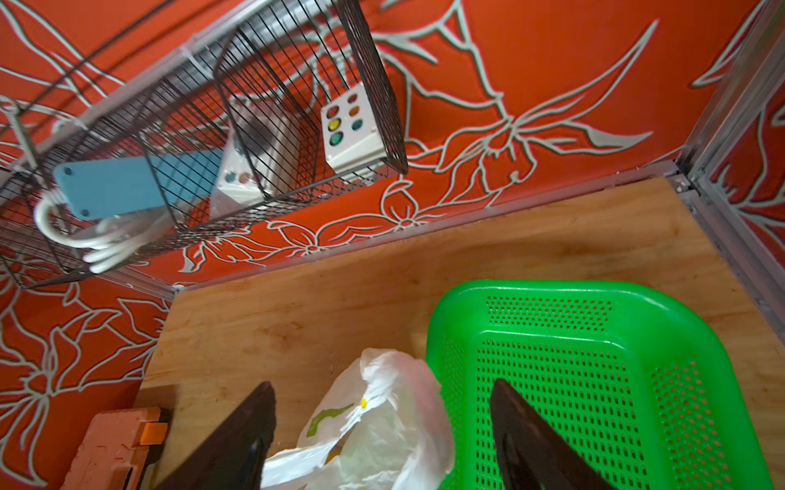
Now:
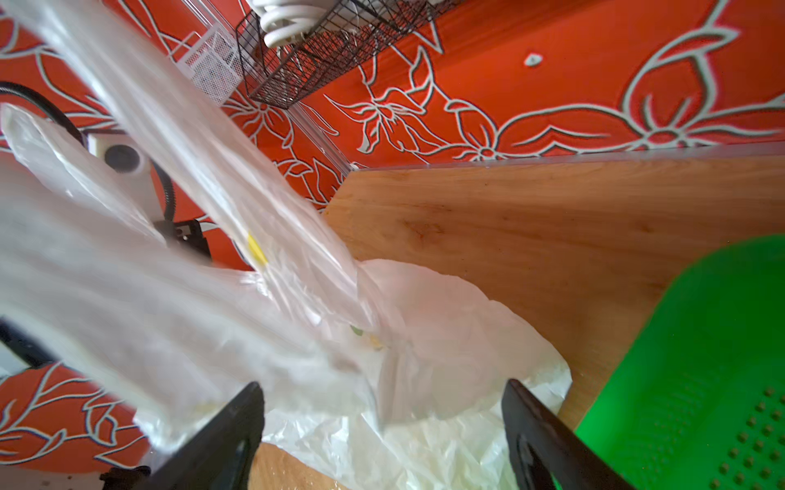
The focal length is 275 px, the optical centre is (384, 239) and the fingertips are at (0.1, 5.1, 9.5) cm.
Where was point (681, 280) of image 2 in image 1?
[434, 312]
